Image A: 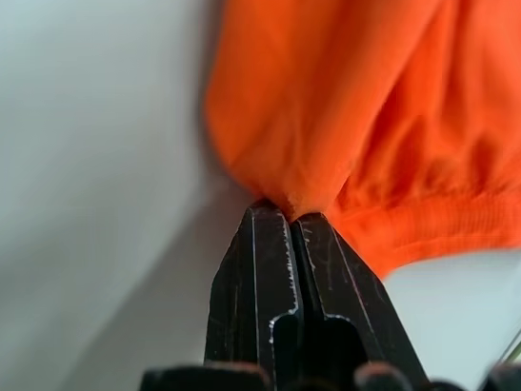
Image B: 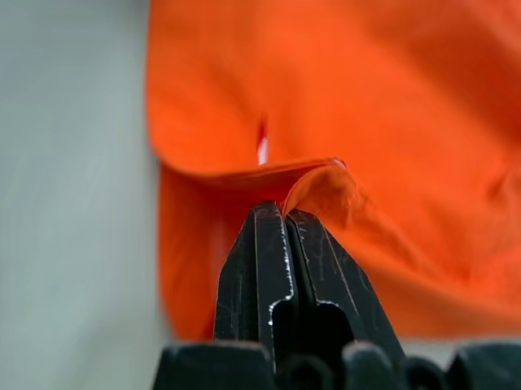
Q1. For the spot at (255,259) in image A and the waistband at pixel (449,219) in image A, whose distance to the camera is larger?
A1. the waistband at pixel (449,219) in image A

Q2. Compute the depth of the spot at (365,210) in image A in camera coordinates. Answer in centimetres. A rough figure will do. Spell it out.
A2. twelve centimetres

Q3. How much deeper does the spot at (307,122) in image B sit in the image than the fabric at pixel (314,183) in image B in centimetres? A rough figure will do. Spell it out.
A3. five centimetres

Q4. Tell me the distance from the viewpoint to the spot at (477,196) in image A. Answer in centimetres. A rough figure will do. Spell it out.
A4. fourteen centimetres

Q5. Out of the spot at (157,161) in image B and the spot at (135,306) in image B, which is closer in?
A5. the spot at (135,306) in image B

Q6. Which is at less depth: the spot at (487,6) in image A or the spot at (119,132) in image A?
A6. the spot at (119,132) in image A

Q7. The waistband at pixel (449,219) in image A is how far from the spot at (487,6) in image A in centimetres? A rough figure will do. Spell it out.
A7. seven centimetres

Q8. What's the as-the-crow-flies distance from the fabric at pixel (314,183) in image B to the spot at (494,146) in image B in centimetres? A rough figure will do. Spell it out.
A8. sixteen centimetres

